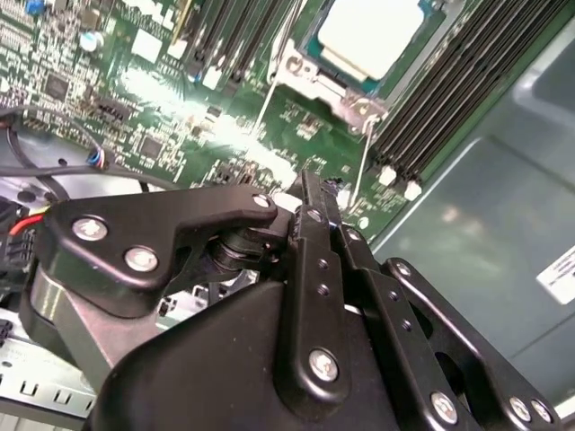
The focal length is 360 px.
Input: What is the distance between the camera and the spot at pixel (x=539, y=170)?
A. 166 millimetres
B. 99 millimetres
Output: A
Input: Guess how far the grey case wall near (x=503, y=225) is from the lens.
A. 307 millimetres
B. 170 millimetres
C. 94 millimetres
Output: B
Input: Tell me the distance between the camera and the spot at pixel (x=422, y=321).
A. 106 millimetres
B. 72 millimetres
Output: A
